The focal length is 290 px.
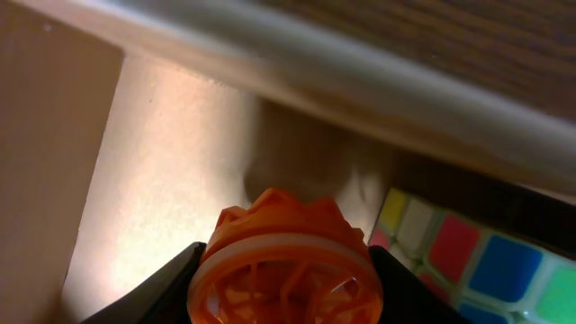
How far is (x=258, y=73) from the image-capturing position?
0.394 feet

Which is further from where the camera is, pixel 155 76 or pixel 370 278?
pixel 155 76

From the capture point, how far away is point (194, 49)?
0.386 feet

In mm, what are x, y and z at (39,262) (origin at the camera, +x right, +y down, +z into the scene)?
(-108, 45, 127)

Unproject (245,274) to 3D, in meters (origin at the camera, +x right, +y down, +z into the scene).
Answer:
(-0.010, 0.027, 0.069)

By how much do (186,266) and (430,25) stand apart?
0.418ft

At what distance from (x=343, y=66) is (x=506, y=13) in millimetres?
71

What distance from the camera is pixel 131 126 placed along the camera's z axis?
121 millimetres

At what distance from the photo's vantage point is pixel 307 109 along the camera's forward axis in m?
0.122

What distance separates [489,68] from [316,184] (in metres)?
0.088

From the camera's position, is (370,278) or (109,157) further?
(109,157)

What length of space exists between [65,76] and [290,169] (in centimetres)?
9.8

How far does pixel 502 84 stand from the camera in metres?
0.124

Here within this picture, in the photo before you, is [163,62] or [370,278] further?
[163,62]

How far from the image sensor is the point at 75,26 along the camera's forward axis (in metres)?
0.113

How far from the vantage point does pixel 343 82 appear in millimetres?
120

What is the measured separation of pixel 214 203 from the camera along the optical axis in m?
0.128

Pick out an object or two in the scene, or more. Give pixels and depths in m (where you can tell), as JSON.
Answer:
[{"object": "colour cube", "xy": [468, 261]}, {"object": "ribbed orange toy", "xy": [283, 265], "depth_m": 0.068}]
